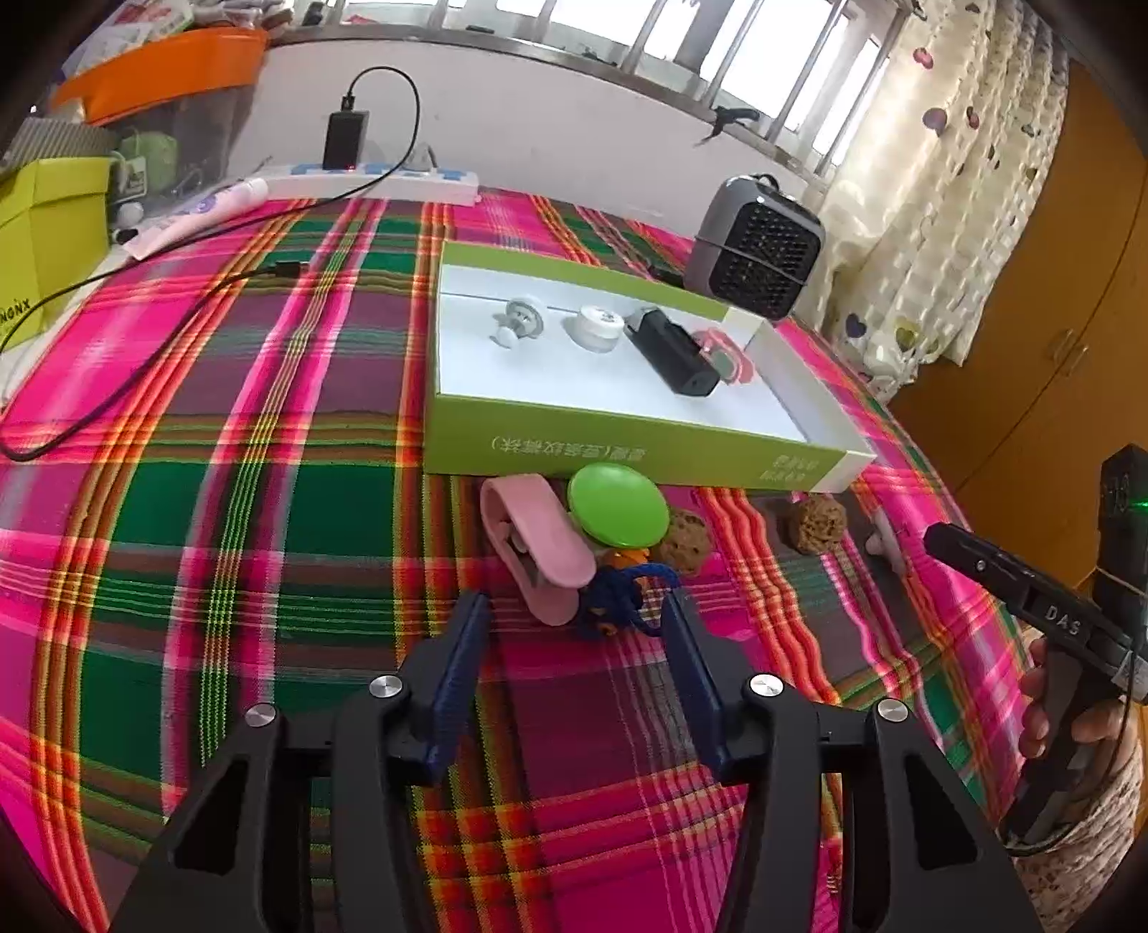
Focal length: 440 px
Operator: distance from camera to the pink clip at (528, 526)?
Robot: Its depth is about 12.5 centimeters.
